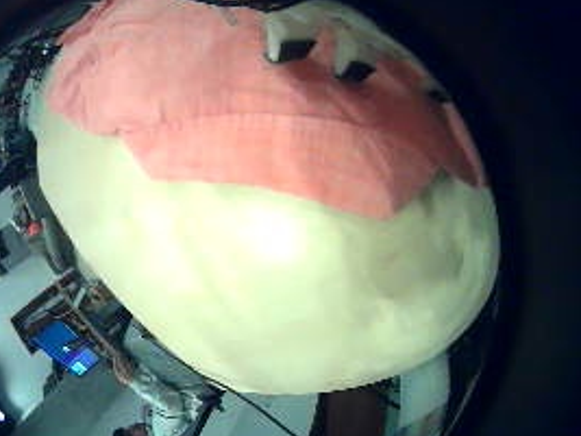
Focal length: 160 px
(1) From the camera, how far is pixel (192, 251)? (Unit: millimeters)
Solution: ~118 mm
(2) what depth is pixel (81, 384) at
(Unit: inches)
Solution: ~1.1 in
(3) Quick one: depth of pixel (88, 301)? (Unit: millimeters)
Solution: ~969 mm
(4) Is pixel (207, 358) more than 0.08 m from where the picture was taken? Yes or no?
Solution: Yes
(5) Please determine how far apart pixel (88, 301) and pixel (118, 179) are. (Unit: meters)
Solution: ~3.454 m
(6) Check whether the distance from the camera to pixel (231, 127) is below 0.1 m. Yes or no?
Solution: Yes
